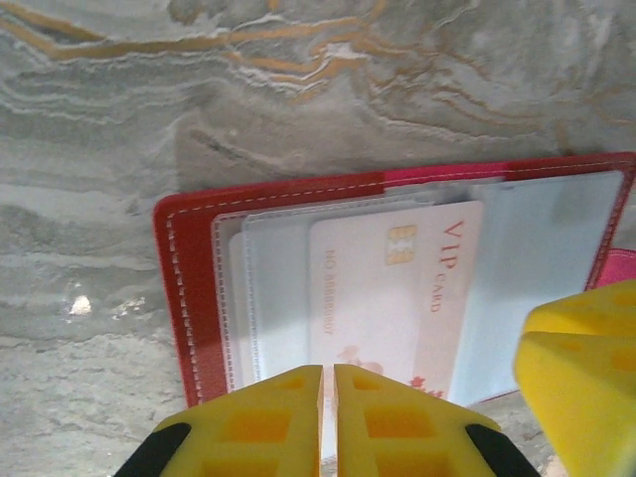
Distance from the fingertips to the red card holder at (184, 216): two inches.
Aligning the TCP with the wallet requires a shift to the right.
